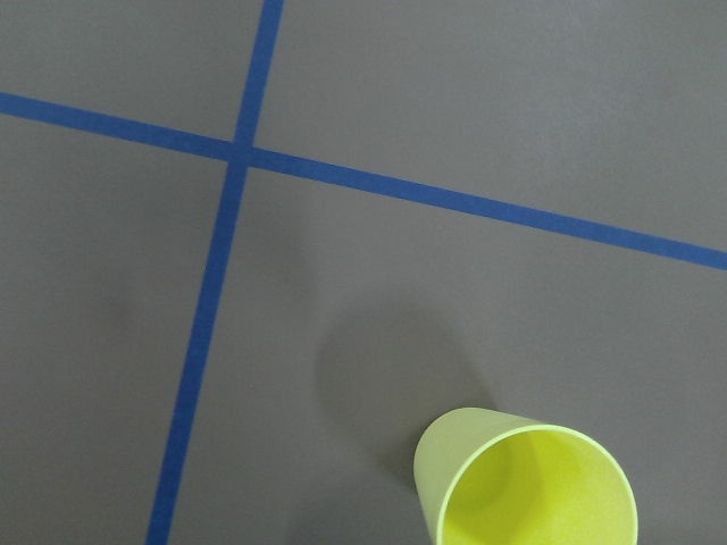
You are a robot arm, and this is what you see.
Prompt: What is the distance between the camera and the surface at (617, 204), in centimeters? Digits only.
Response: 28.7

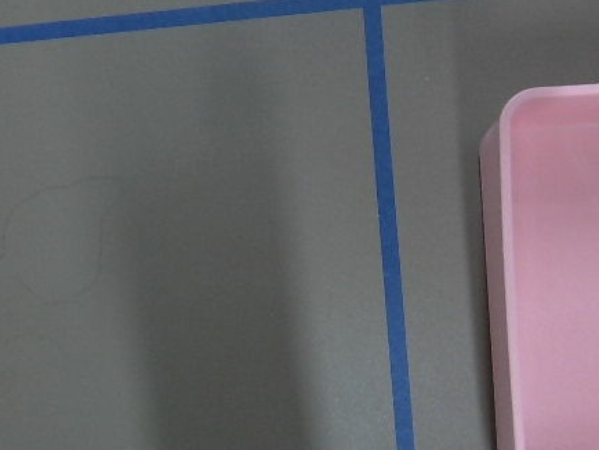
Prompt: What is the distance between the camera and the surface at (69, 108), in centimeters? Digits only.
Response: 37.9

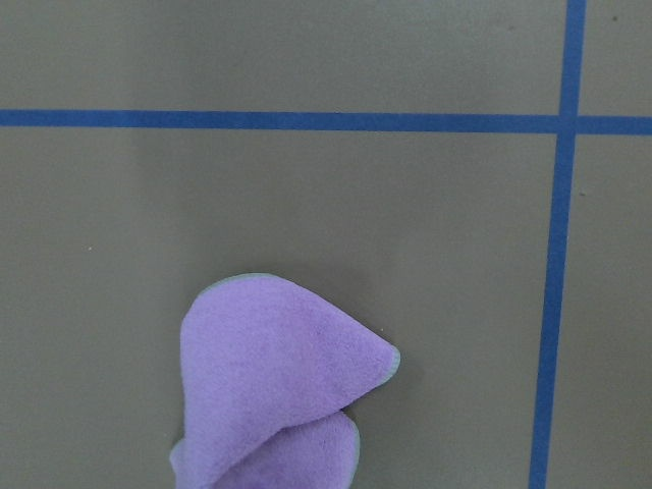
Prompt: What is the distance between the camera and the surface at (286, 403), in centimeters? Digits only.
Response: 22.7

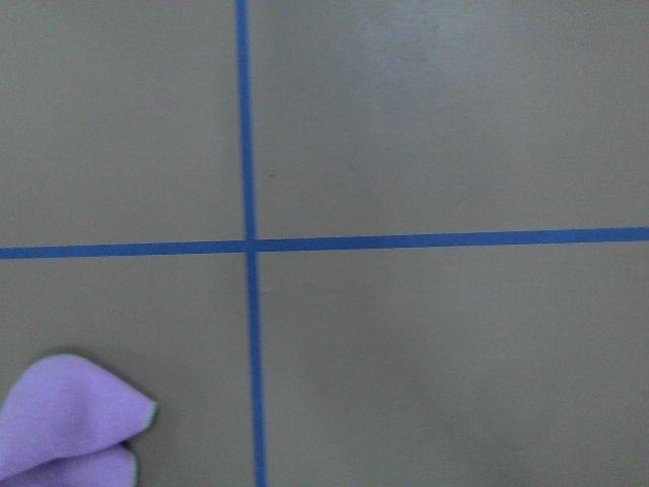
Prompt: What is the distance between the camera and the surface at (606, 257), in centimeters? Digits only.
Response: 34.5

